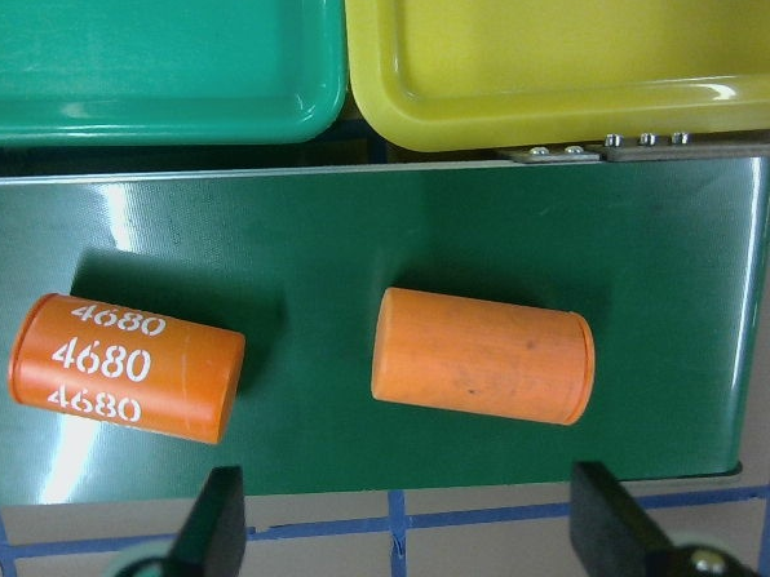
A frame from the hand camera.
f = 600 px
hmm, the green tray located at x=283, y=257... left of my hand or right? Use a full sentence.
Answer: With respect to the fingers, the green tray located at x=283, y=257 is located on the left.
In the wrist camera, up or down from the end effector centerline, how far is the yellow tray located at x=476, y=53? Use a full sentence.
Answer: According to the wrist camera, the yellow tray located at x=476, y=53 sits relative to the claw's center line at 0.147m up.
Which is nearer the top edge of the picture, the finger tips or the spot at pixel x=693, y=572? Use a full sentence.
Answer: The finger tips are nearer the top of the picture than the spot at pixel x=693, y=572.
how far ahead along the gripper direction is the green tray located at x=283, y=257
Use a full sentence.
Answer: The green tray located at x=283, y=257 lies ahead of the gripper tips, along the gripper axis, by 0.098m.
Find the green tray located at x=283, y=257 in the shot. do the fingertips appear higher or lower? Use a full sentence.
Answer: The fingertips are lower in the shot.
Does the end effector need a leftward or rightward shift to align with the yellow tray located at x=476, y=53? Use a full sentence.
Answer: To center on the yellow tray located at x=476, y=53, the arm must translate right.
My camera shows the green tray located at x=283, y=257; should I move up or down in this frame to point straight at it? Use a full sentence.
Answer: Judging by the wrist camera, the tool tip reaches alignment with the green tray located at x=283, y=257 by moving up.
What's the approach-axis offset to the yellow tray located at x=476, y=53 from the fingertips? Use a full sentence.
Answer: The approach depth from the fingertips to the yellow tray located at x=476, y=53 is about 0.152m.
